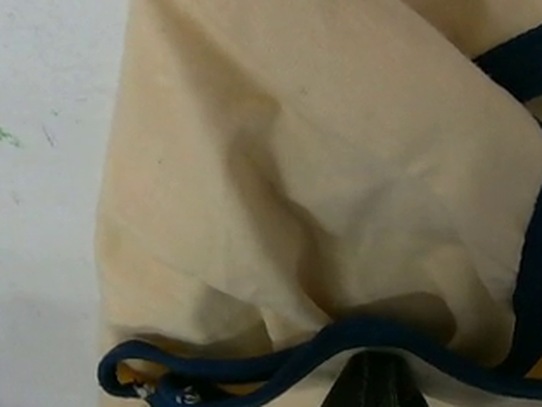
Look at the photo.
> Which of these is closer to the viewer: point <180, 23> or point <233, 373>?
point <180, 23>
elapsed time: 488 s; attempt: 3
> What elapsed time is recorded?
488 s
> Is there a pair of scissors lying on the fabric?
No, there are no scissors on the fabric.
> Which is closest to the camera between point <453, 99> and point <327, 307>?
point <453, 99>
> Who is nearer to the camera, point <446, 244> or point <47, 212>?
point <446, 244>
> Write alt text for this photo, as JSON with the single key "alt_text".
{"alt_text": "Close-up of rumpled beige fabric with dark blue trim on a white surface, with a black gripper tip at the bottom edge."}
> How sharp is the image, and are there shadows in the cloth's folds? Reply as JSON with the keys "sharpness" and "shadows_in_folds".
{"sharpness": "somewhat soft", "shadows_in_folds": true}
> how far away is the point at <321, 135> from the camera in this shot
Roughly is fine. Spell it out.
eleven centimetres
